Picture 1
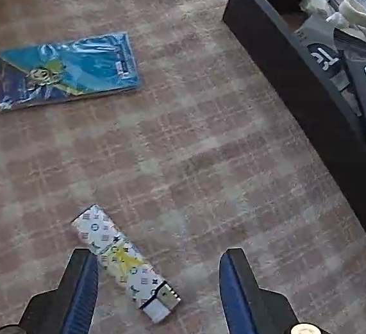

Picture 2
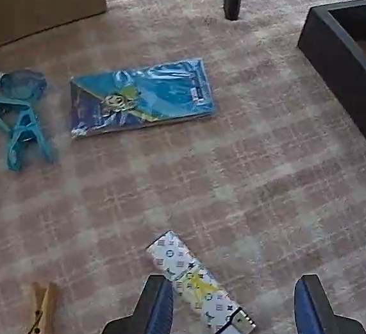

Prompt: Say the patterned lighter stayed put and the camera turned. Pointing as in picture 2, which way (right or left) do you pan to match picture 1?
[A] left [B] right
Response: [B]

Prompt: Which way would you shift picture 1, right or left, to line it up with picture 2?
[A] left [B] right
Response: [B]

